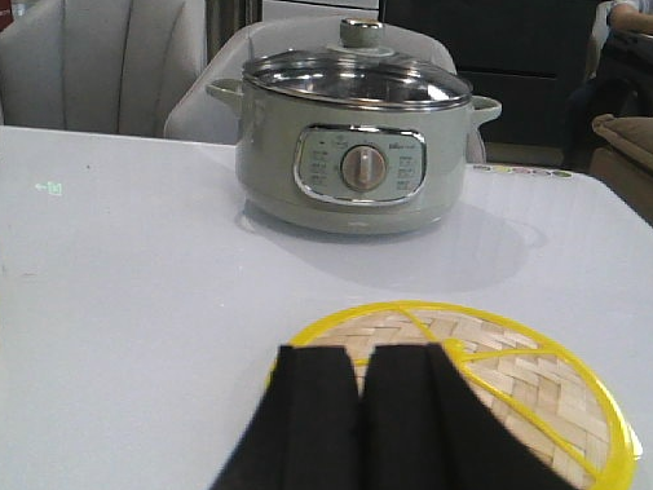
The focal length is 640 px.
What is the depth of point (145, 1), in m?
1.459
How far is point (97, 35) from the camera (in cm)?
147.2
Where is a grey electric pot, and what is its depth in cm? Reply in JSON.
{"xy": [353, 141], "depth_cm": 56.4}
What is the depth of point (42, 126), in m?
1.481
